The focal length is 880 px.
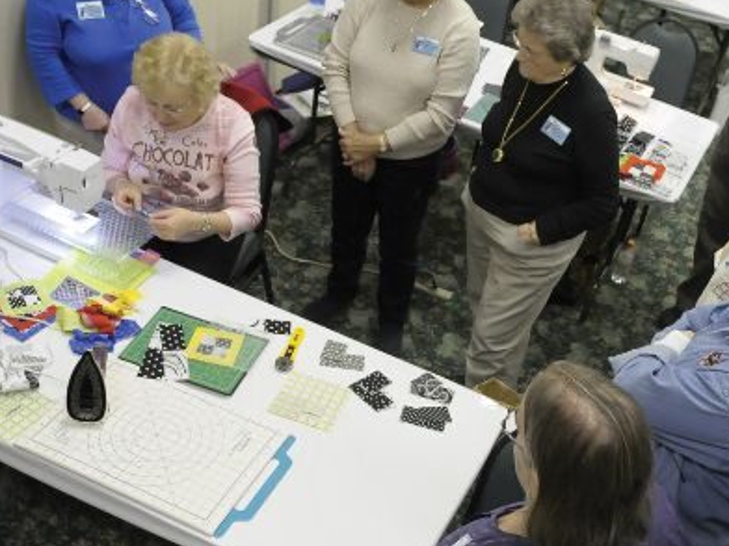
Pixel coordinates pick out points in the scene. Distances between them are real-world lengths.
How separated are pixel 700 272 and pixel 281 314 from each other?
2.00 metres

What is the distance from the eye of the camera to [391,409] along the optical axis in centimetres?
215

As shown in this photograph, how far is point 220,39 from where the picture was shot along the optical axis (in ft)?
13.9

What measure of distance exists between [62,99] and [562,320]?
6.95 ft

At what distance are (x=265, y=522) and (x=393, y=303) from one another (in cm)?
156

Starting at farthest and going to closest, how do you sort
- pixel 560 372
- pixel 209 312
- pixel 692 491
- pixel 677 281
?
pixel 677 281
pixel 209 312
pixel 692 491
pixel 560 372

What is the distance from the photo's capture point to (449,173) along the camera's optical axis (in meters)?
4.44

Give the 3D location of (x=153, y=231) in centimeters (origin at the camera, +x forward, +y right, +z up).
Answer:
(258, -59, 12)

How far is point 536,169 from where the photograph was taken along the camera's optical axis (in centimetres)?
254

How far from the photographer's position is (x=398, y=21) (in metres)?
2.74

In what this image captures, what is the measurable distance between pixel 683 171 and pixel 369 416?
6.09 ft

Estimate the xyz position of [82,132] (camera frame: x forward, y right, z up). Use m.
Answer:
(3.22, -0.96, 0.48)

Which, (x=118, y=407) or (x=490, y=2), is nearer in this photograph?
(x=118, y=407)

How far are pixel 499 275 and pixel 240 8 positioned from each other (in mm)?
2164

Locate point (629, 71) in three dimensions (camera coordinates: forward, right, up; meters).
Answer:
(3.82, 1.17, 0.89)

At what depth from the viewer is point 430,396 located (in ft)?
7.20

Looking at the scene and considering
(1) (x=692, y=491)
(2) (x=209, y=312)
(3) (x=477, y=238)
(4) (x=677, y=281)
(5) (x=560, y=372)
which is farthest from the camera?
(4) (x=677, y=281)

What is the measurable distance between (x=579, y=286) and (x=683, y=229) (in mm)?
998

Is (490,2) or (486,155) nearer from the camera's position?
(486,155)

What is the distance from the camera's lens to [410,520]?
6.21 ft

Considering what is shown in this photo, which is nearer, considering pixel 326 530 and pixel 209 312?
pixel 326 530

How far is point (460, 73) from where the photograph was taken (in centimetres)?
277

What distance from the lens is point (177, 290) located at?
245 cm
